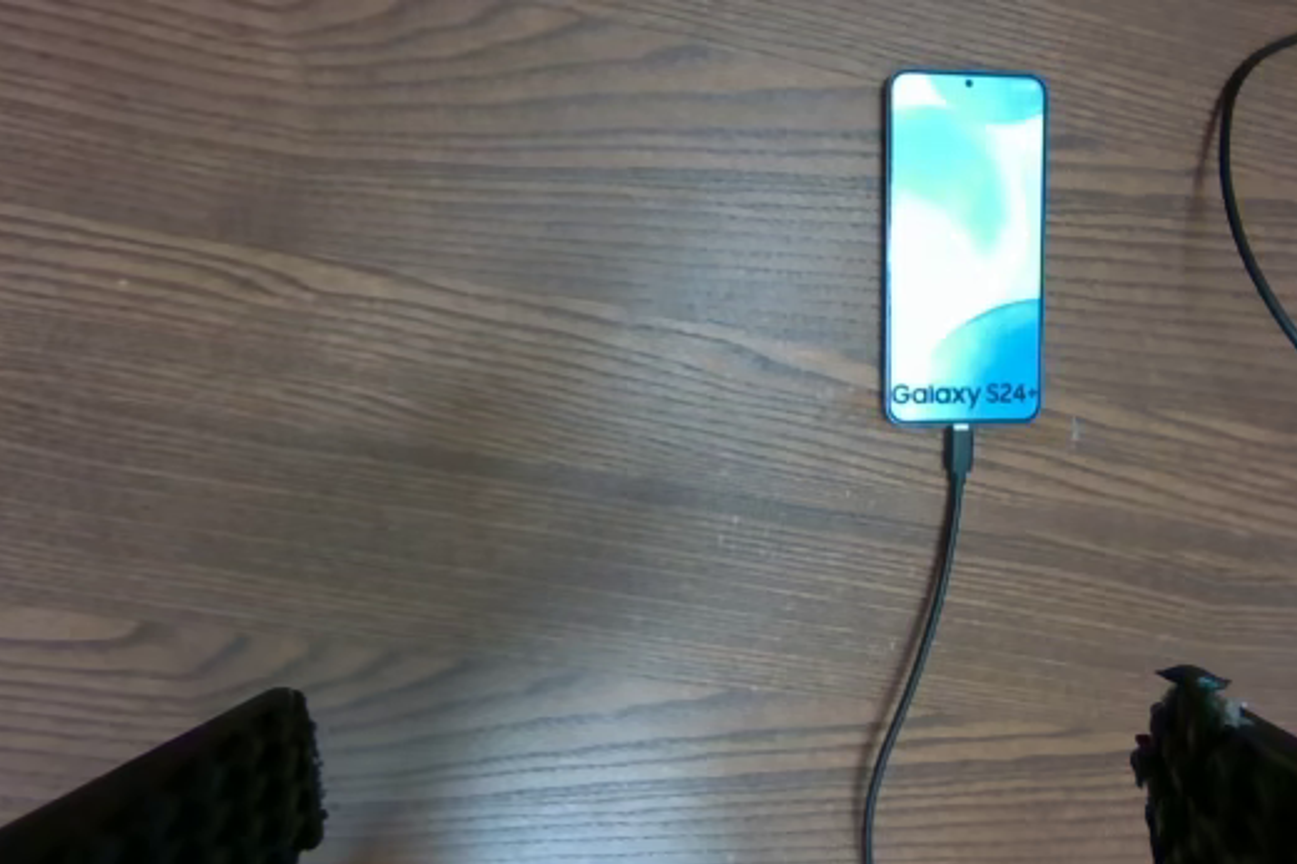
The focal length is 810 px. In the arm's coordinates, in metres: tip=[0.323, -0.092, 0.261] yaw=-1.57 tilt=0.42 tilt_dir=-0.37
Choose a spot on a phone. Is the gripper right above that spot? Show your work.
Phone: pixel (964, 115)
Going straight down, the gripper lands at: (607, 488)
Offset right in the picture ~ 0.157 m
Offset up in the picture ~ 0.168 m
Picture right, in the arm's axes = (cos(yaw), sin(yaw)) = (cos(-1.57), sin(-1.57)) = (0.001, -1.000)
Picture up, in the arm's axes = (-sin(yaw), cos(yaw)) = (1.000, 0.001)
Move = offset right * picture right + offset up * picture up = 0.157 * (0.001, -1.000) + 0.168 * (1.000, 0.001) = (0.168, -0.157) m
Goal = tip + move = (0.323, -0.092) + (0.168, -0.157) = (0.491, -0.249) m
Distance to move = sqrt(0.168**2 + (-0.157)**2) = 0.230 m
Lined up (within 0.02 m)? 0.230 >= 0.02, so no
